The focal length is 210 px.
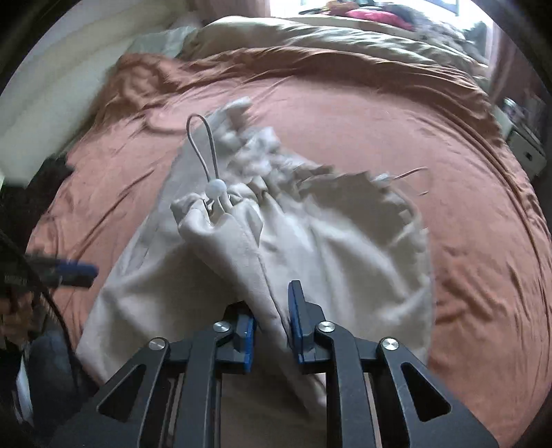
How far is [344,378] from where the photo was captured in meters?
0.051

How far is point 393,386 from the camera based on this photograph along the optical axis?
46mm

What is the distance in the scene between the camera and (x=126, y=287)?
129 mm

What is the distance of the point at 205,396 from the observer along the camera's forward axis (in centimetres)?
4.4
